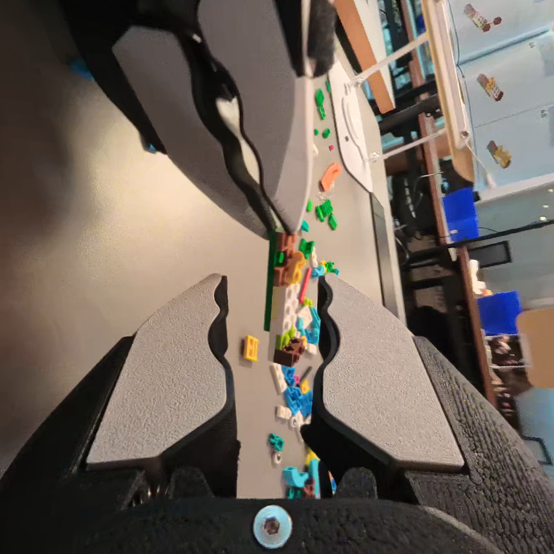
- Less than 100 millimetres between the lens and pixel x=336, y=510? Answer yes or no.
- Yes.
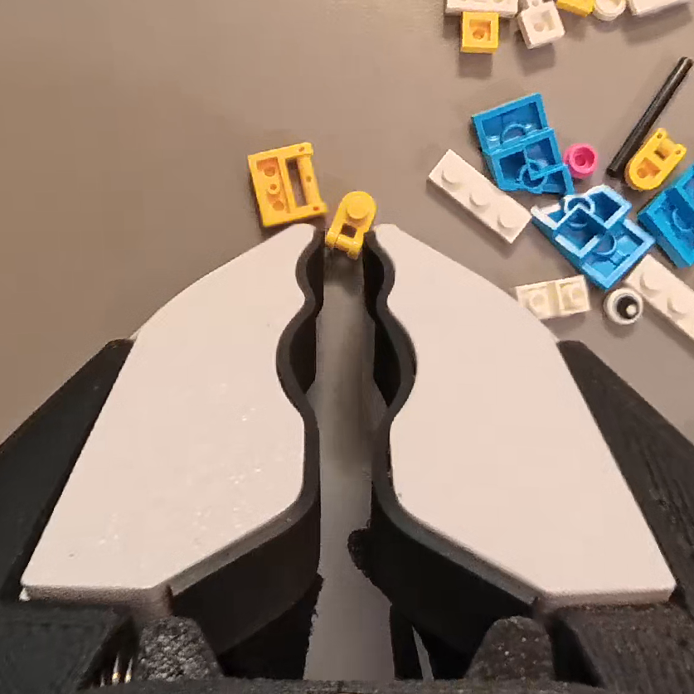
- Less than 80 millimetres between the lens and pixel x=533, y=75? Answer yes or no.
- No.
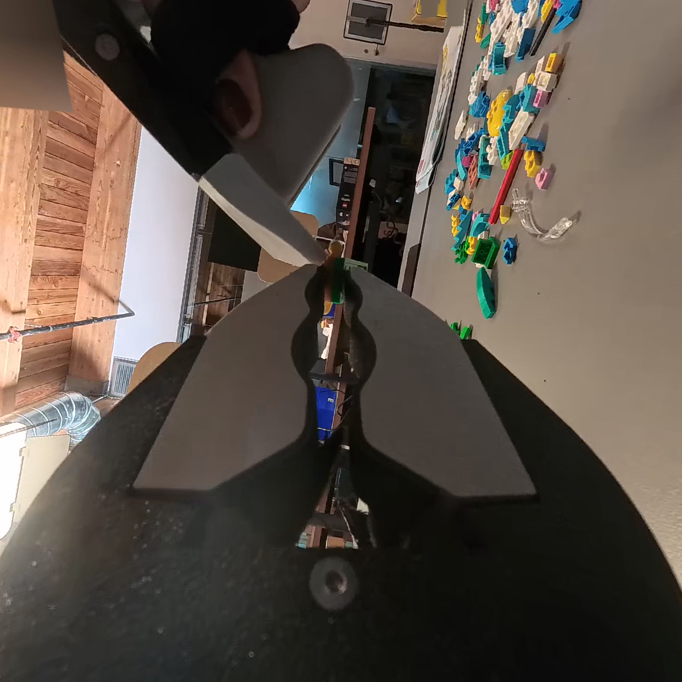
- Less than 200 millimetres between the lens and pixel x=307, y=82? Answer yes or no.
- Yes.
